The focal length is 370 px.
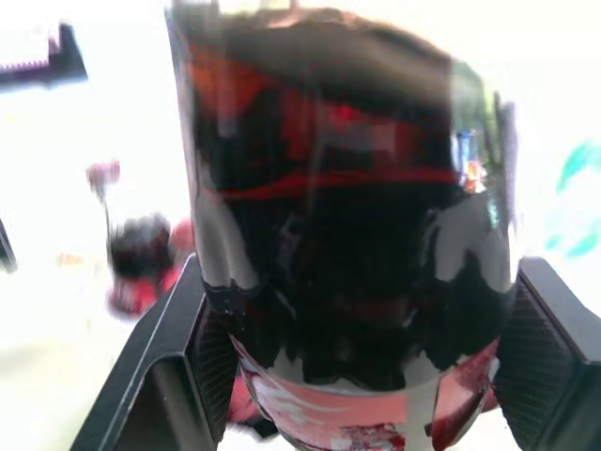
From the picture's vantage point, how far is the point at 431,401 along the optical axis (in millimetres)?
60

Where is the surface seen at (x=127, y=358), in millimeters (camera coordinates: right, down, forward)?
(-27, 21, 57)

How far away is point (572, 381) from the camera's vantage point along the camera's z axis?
0.06 metres

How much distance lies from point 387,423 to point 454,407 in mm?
13

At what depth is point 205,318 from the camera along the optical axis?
64mm

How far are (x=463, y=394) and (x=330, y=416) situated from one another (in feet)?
0.08

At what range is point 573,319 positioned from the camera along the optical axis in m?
0.06

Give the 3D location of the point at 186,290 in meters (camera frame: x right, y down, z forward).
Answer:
(-0.021, 0.012, 0.069)

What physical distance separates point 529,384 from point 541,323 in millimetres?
11

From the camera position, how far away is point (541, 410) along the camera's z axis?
0.06 m

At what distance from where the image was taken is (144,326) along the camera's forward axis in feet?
0.20

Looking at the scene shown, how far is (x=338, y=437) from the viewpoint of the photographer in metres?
0.06

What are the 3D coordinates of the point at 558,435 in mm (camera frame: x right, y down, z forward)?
(43, 35, 60)

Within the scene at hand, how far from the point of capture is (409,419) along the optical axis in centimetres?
6.1

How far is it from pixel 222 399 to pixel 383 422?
0.03 m

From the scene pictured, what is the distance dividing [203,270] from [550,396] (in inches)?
2.42

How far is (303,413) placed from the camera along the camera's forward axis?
6.2cm
